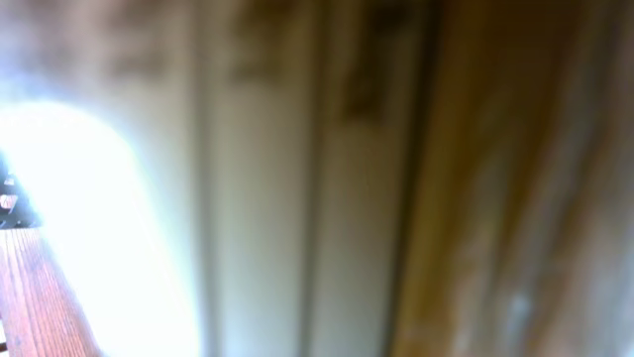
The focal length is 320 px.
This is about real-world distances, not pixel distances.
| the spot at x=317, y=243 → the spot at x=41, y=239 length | 17.3 in. |
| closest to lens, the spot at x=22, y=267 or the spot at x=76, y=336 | The spot at x=76, y=336. |
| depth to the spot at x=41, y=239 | 16.9 in. |
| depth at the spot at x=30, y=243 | 17.8 in. |
